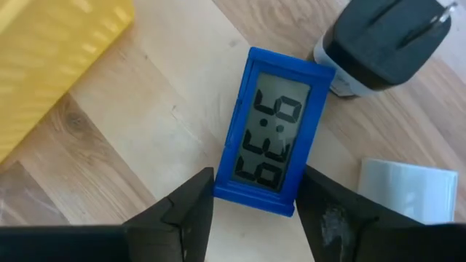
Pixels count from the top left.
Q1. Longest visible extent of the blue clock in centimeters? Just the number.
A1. 6.2

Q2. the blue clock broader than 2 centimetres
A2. yes

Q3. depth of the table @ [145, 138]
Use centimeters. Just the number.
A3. 12.2

